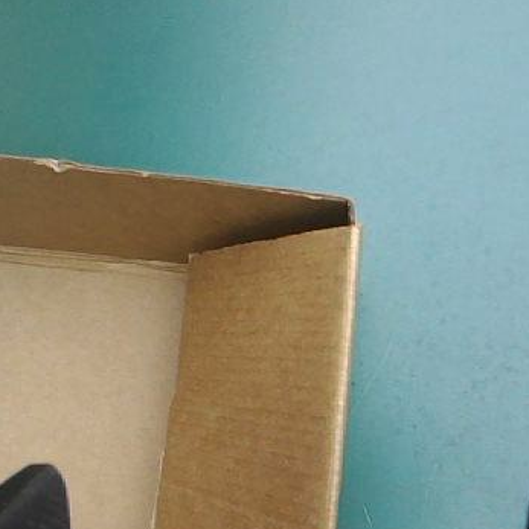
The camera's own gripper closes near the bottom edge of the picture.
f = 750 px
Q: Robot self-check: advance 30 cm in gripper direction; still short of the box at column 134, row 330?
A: Nope.
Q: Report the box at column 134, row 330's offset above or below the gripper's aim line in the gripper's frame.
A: 5.0 cm down.
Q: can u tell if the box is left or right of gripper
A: Left.
